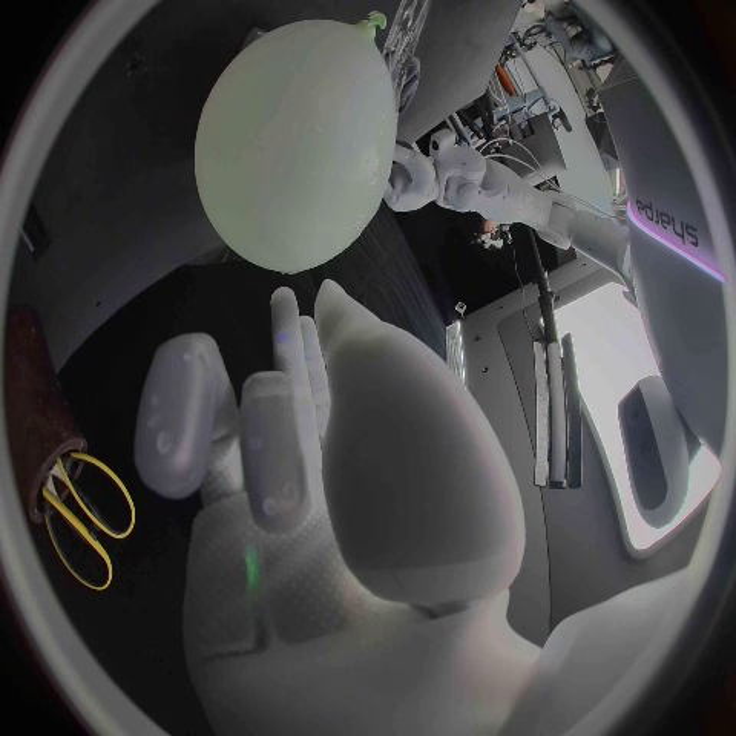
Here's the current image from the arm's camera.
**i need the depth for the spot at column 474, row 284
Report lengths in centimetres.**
256.9

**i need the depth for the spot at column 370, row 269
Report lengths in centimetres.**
146.6

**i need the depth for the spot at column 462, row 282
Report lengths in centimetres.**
263.7

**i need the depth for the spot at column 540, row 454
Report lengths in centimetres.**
41.3

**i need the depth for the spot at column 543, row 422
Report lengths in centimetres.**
43.4

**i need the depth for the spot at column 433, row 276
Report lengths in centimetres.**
276.0

